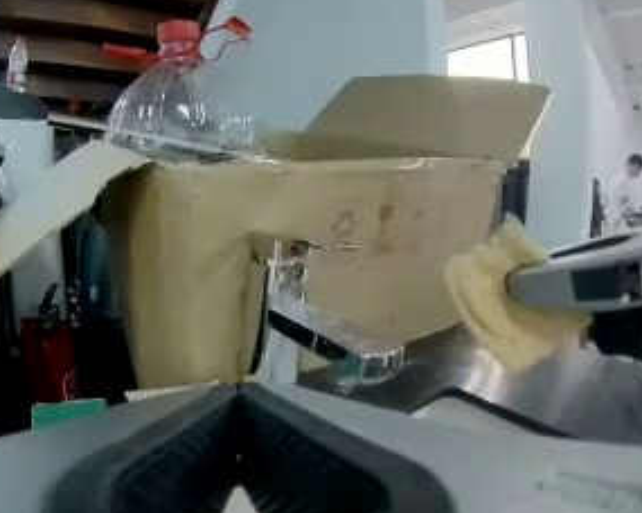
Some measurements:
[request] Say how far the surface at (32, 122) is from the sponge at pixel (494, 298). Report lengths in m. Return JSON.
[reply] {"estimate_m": 1.206}
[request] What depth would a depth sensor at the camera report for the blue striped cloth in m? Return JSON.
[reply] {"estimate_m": null}
